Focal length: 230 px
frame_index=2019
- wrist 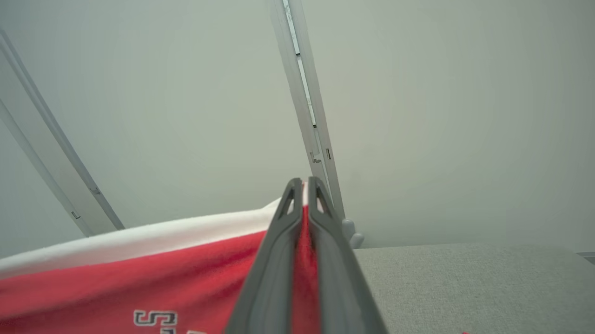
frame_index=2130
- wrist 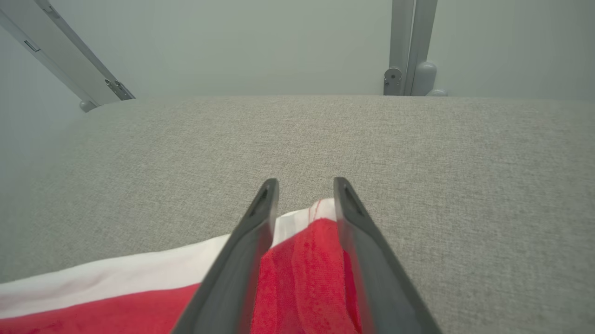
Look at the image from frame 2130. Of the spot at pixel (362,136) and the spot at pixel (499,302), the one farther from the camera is the spot at pixel (362,136).
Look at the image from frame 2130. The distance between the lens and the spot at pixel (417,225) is 0.138m.
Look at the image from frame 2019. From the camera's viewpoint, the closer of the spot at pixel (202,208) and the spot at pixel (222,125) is the spot at pixel (222,125).
